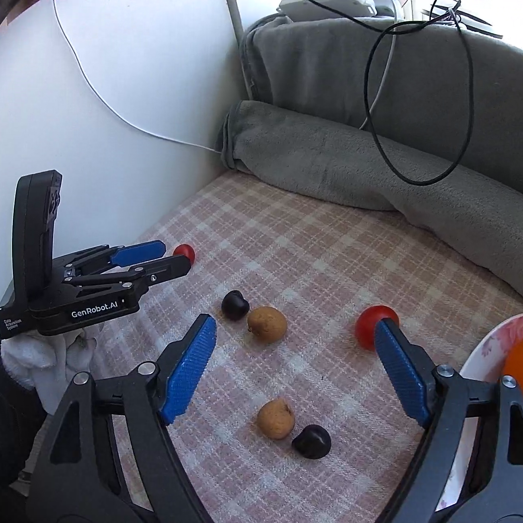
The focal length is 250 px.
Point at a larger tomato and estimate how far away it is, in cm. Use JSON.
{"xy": [366, 324], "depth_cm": 16.1}
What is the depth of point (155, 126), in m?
0.26
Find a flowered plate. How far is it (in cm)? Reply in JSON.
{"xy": [484, 365], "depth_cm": 11.8}
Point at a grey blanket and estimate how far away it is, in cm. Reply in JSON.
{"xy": [500, 227], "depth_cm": 15.1}
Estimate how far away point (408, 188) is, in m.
0.20
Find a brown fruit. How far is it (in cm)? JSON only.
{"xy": [276, 420], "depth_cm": 12.8}
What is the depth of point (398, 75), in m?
0.17
